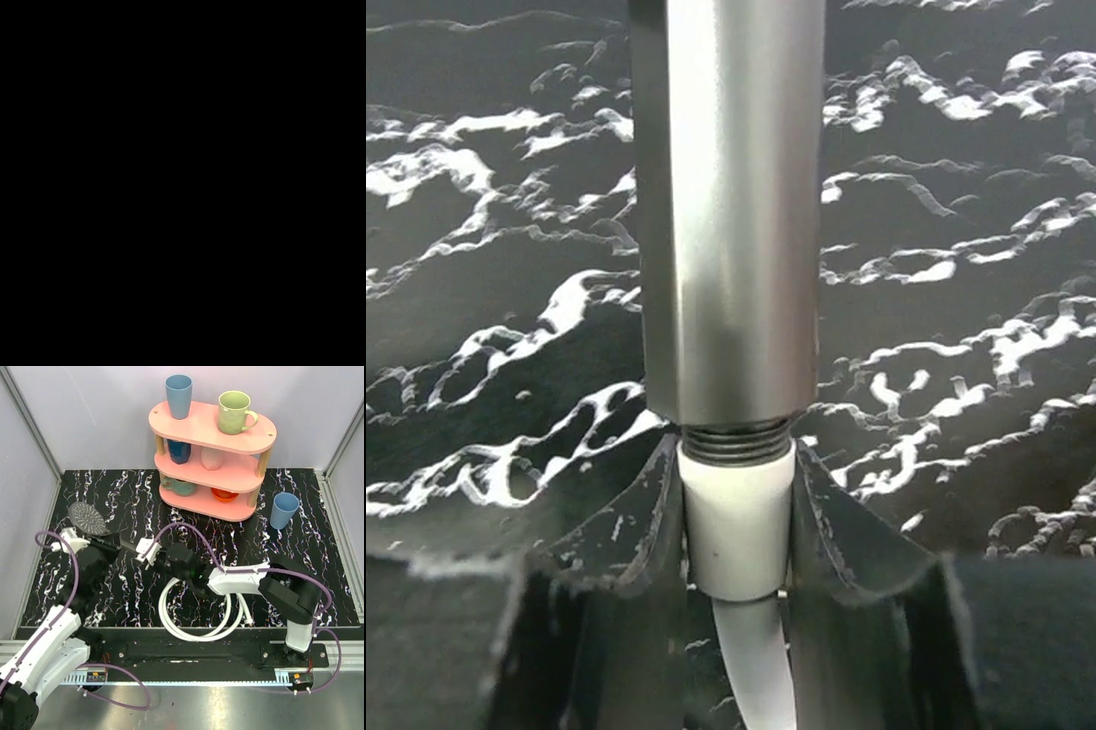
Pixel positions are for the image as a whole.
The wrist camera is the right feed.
- Pixel <829, 168> — depth?
- Roughly 323 millimetres from the viewpoint.
- The grey handle @ <730, 200> — depth?
- Roughly 96 millimetres from the viewpoint.
- Pixel <604, 98> — depth?
- Roughly 305 millimetres from the viewpoint.
- Pixel <797, 392> — depth?
- Roughly 109 millimetres from the viewpoint.
- Pixel <1017, 169> — depth?
- Roughly 356 millimetres from the viewpoint.
- Pixel <706, 172> — depth?
- Roughly 95 millimetres from the viewpoint.
- Which is closer to where the photo was taken from, pixel <421, 391> or pixel <636, 151>?
- Pixel <636, 151> is closer to the camera.
